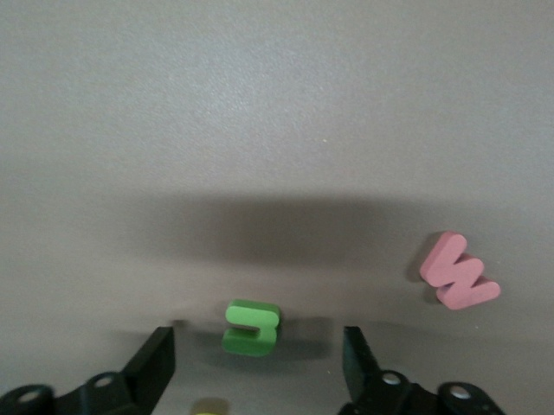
hey which is further back, the spot at pixel <37, 399> or the spot at pixel <86, 201>
spot at pixel <86, 201>

What's the depth to the spot at pixel <34, 50> (m)? A rough figure will do. Number only.
0.14

Looking at this photo, what's the depth of the spot at pixel <133, 142> (m)? A rough figure will do. Number only.
0.14

How far does the spot at pixel <79, 241> lie from the point of view of this shot (m)? A rough figure will do. Number only.
0.15

Measure the spot at pixel <79, 241> to the spot at pixel <86, 201>, straight line. Answer in m. A rough figure will do. Number only.
0.02

What's the z-distance of the spot at pixel <283, 299> from the camera (m)? A rough figure will do. Number only.
0.15

i need the depth for the spot at pixel <326, 313>
Answer in m. A rough figure will do. Number only.
0.16

